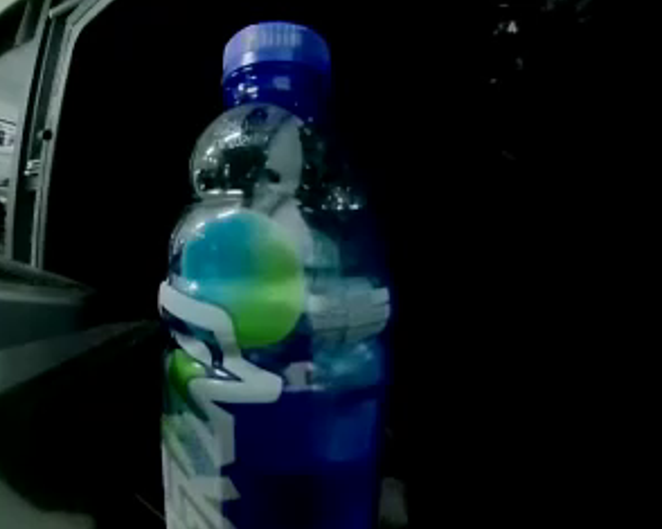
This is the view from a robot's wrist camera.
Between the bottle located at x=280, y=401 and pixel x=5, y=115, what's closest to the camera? The bottle located at x=280, y=401
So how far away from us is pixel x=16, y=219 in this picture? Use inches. About 42.4 inches
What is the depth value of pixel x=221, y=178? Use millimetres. About 77 millimetres
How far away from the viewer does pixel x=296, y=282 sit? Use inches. About 2.9 inches
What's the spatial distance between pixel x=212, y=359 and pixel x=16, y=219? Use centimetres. About 162.2 centimetres
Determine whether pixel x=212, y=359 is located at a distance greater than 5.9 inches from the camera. No
